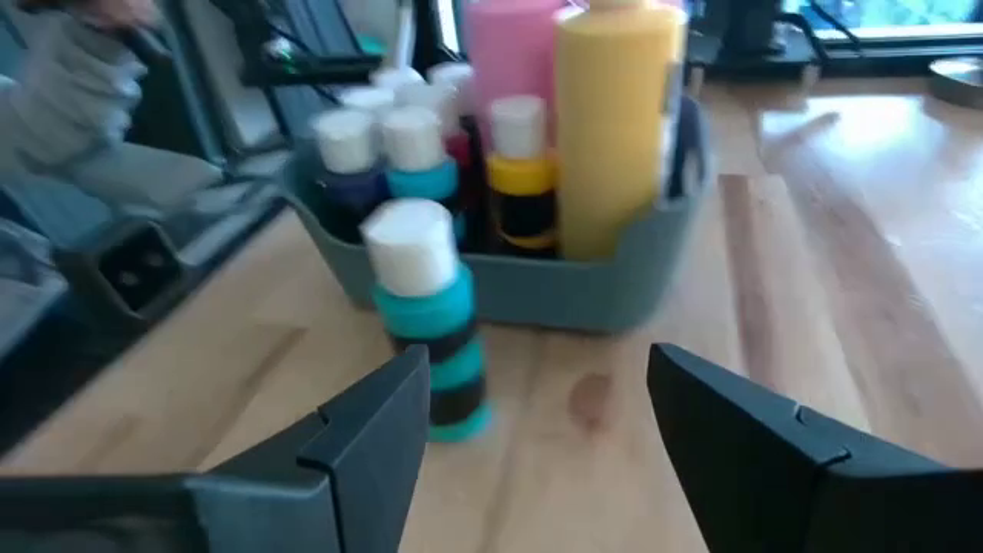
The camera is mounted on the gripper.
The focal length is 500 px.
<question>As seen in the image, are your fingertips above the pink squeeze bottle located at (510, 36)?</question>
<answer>no</answer>
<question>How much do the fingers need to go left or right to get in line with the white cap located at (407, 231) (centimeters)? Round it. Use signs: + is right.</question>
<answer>-4</answer>
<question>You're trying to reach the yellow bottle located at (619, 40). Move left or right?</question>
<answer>right</answer>
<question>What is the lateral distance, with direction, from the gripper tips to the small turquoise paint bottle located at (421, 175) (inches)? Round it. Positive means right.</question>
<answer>-2</answer>
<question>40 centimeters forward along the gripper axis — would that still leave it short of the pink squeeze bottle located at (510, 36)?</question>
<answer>no</answer>
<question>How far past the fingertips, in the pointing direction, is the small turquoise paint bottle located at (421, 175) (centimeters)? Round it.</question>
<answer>14</answer>
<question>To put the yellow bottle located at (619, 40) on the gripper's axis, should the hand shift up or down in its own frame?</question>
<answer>up</answer>
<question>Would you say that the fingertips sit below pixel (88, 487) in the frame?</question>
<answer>no</answer>
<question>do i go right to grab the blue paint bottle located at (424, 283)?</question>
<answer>no</answer>
